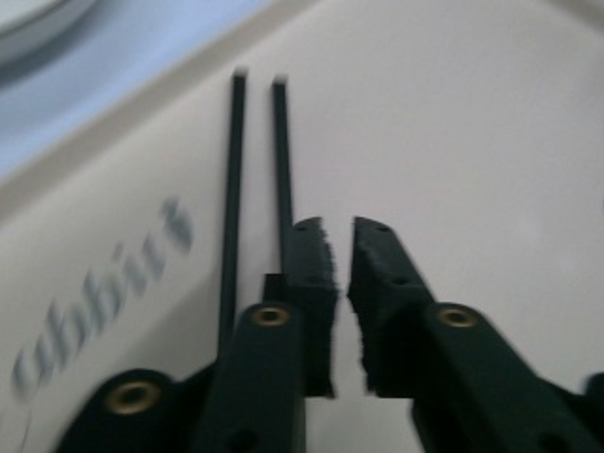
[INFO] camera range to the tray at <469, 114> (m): 0.20
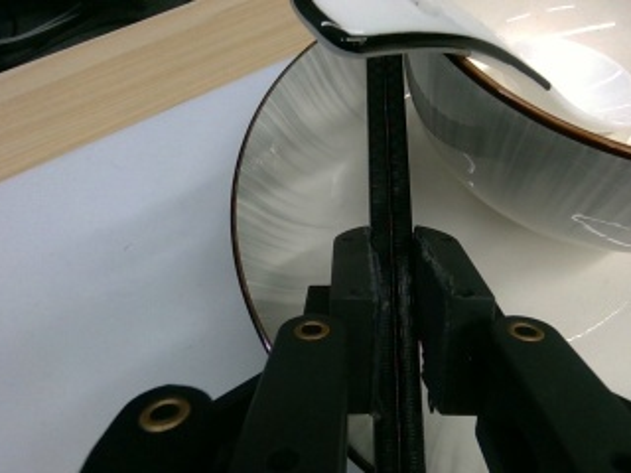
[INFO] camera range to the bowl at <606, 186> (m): 0.07
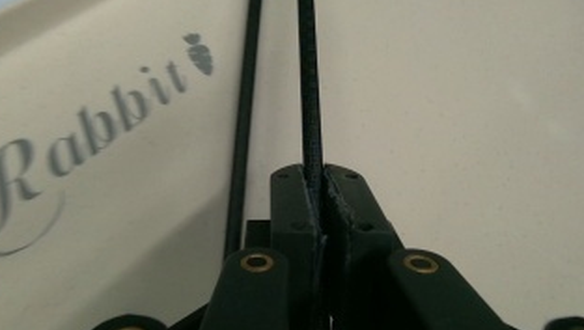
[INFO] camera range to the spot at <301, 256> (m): 0.08
